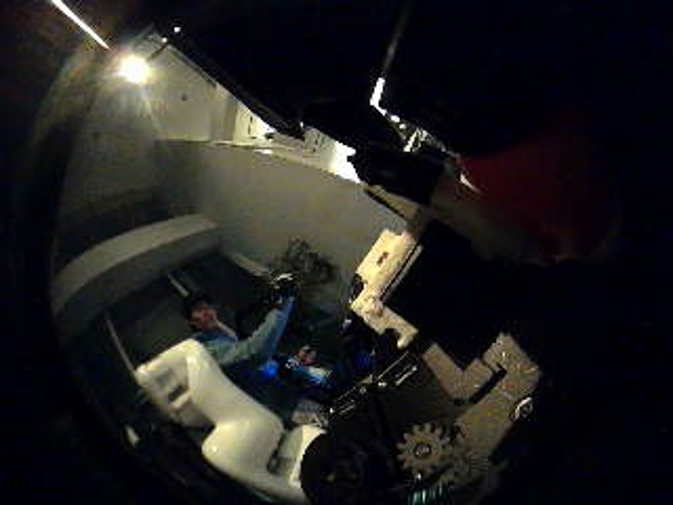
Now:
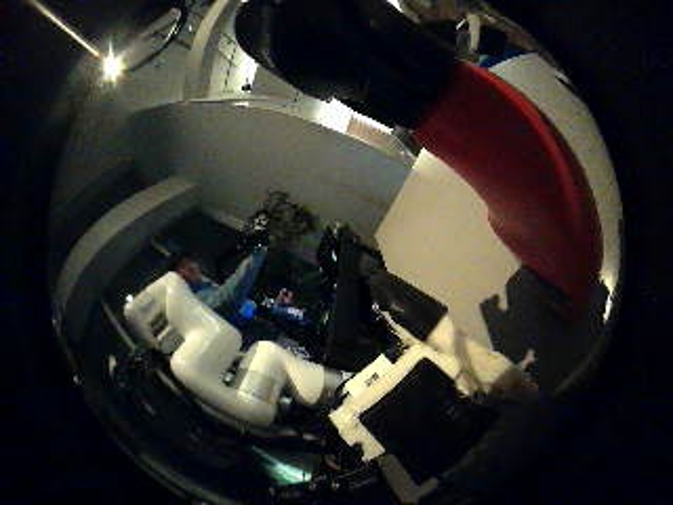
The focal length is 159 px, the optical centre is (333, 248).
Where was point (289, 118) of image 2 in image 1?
[309, 168]
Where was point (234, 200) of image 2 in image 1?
[253, 245]
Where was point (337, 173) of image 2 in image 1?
[357, 223]
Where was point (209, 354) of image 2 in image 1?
[247, 443]
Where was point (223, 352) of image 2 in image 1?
[263, 441]
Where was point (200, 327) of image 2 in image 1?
[234, 412]
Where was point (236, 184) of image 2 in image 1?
[257, 229]
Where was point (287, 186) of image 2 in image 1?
[307, 234]
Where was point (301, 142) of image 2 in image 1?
[323, 192]
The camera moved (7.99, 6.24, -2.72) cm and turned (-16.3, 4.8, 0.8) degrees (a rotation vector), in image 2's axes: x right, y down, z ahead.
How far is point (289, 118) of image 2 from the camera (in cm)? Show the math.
Match in image 1: (309, 168)
Lens distortion: too large to triangulate
Depth by eye ≈ 135.1 cm
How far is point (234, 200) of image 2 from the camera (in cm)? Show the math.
Match in image 1: (253, 245)
Lens distortion: too large to triangulate
Depth by eye ≈ 213.7 cm
